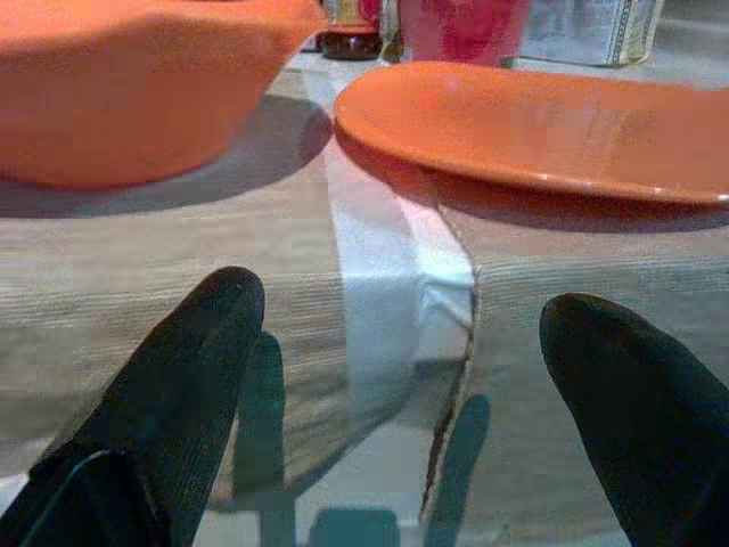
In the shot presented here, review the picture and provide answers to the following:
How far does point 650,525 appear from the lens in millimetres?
67

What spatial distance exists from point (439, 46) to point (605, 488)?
37.5cm

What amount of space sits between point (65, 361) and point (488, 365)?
5.01 inches

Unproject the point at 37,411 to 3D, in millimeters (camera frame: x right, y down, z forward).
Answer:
(-98, 41, 132)

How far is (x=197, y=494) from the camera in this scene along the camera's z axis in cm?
6.9

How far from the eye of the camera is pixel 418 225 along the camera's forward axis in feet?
0.519

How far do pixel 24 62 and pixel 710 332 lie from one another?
22.2 centimetres

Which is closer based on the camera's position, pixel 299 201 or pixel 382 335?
pixel 382 335

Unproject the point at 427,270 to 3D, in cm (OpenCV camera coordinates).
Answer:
(1.7, 0.0, 14.1)

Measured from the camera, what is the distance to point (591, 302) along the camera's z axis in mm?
89

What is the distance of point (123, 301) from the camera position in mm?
125

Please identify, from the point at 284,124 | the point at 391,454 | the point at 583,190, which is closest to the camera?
the point at 583,190

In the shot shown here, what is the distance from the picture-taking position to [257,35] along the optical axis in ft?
0.462

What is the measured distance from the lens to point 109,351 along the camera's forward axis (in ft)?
0.407

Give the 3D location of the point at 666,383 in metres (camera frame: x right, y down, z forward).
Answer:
(0.043, 0.016, 0.066)

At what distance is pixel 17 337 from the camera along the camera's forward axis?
0.392ft

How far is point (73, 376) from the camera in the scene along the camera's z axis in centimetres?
12.6

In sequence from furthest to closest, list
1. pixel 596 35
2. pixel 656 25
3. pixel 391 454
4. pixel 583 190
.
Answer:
pixel 656 25, pixel 596 35, pixel 391 454, pixel 583 190

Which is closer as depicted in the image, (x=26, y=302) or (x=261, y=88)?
(x=26, y=302)

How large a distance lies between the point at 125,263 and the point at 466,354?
0.362 feet

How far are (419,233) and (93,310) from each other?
0.100m

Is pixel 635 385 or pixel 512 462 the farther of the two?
pixel 512 462

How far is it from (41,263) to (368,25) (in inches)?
15.26
